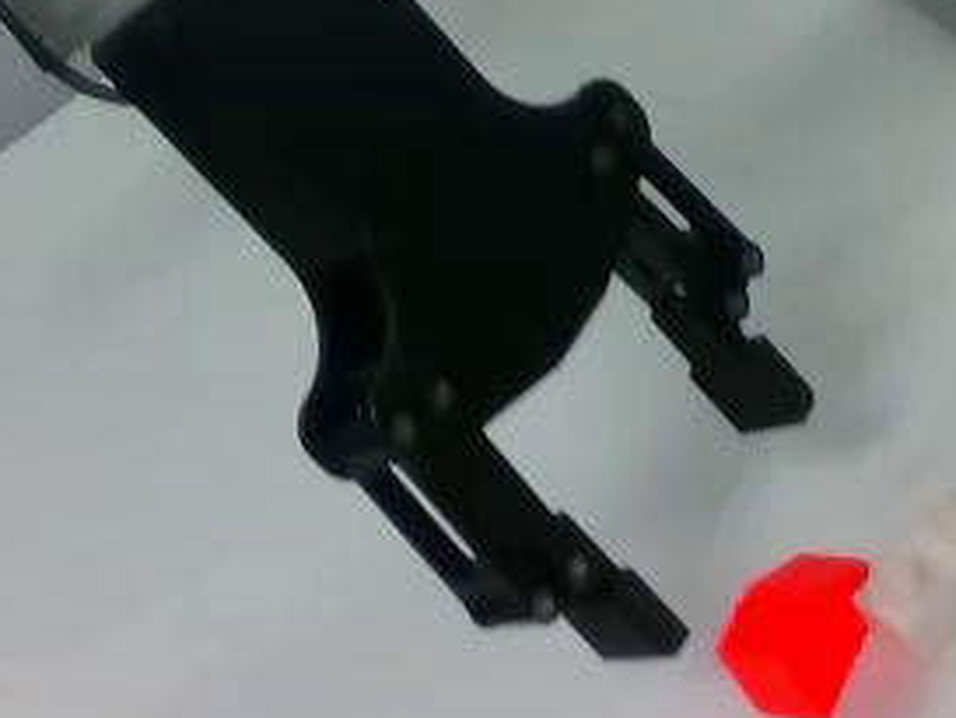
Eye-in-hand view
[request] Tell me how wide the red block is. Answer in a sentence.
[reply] The estimated width of the red block is 2.3cm.
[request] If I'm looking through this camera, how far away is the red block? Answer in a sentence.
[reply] Seen from the camera, the red block lies at a depth of 40.2cm.
